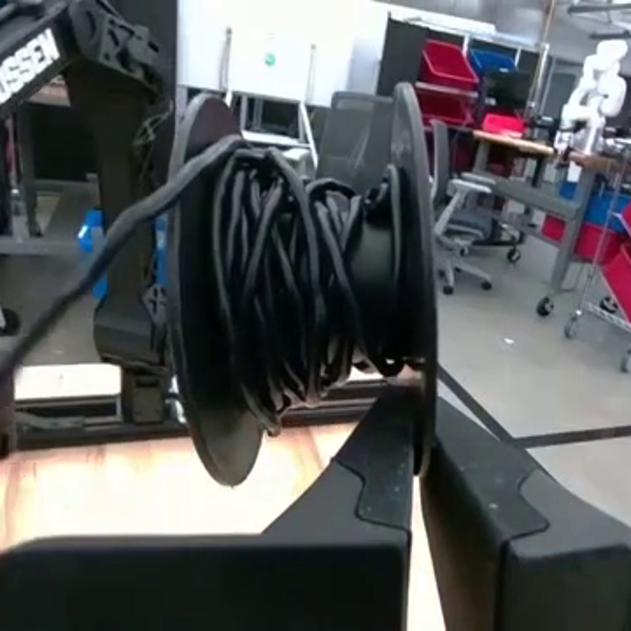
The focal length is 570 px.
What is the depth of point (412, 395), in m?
0.100
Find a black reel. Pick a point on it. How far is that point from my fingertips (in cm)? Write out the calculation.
Where the fingertips would meet: at (417, 414), depth ≈ 10.9 cm
Black reel: at (298, 255), depth ≈ 11.1 cm
Ahead = object depth − fingertip depth = 11.1 − 10.9 = 0.2 cm
Right of the fingertips ≈ -2.3 cm
Down from the fingertips ≈ -3.1 cm
Total distance = √(ahead² + right² + down²) = √(0.2² + (-2.3)² + (-3.1)²) = 3.9 cm
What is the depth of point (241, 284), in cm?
10.7
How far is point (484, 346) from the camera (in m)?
2.911
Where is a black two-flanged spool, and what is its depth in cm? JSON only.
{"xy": [391, 283], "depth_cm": 11.0}
